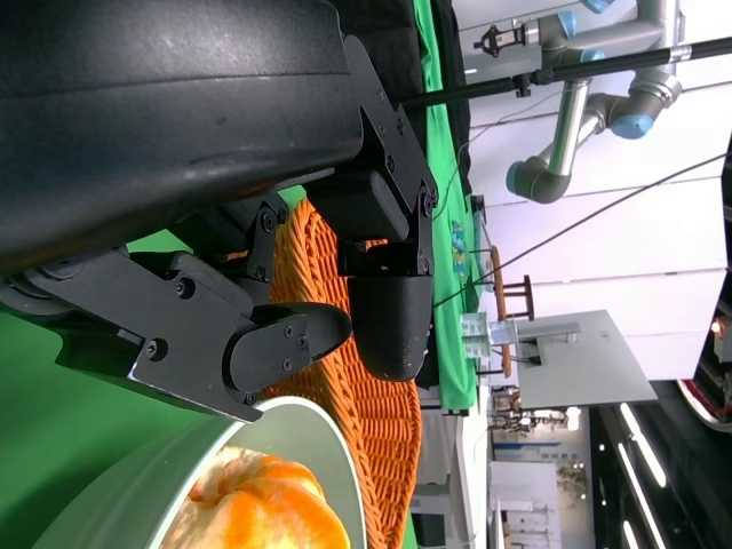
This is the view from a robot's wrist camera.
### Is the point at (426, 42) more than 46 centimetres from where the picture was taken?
yes

